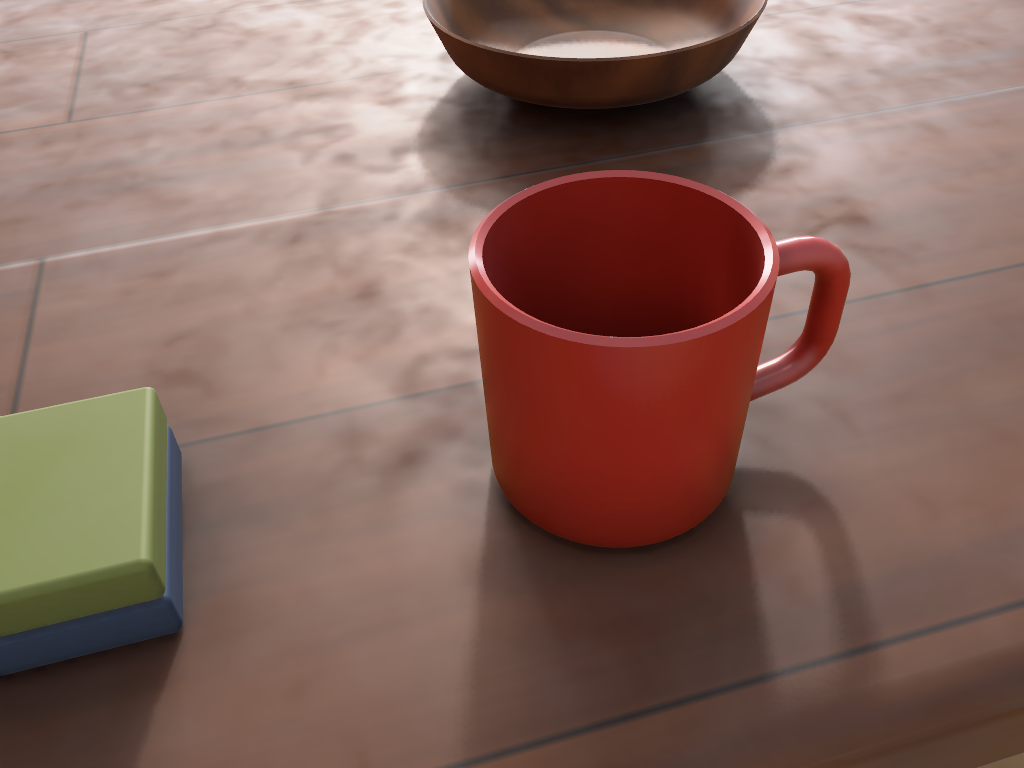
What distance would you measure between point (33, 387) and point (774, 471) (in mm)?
292

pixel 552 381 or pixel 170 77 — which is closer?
pixel 552 381

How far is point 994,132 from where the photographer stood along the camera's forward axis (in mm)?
491

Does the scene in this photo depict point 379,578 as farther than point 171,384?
No

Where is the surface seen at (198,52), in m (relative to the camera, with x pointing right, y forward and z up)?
(-0.213, 0.617, 0.225)

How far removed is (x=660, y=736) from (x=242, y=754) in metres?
0.12

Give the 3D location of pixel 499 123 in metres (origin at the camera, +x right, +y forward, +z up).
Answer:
(-0.007, 0.522, 0.150)

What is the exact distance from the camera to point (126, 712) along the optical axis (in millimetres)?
262

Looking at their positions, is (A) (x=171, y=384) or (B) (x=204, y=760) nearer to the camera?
(B) (x=204, y=760)

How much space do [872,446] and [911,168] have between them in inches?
8.18

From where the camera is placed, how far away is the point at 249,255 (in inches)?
17.04

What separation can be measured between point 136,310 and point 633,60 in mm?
270

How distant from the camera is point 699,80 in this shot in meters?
0.50

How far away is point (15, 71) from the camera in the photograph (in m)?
0.61

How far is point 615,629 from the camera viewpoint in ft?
0.90

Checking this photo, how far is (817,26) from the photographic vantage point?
60.6cm

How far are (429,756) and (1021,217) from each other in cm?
36.7

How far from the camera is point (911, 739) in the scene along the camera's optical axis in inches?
10.13

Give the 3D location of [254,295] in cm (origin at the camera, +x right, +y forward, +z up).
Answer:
(-11.6, 40.9, 4.0)

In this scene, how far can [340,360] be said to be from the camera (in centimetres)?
37.3

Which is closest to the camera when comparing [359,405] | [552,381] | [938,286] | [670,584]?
[552,381]

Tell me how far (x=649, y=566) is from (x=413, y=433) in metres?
0.10

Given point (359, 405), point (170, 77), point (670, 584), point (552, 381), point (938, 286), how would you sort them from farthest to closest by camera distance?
point (170, 77) > point (938, 286) > point (359, 405) > point (670, 584) > point (552, 381)
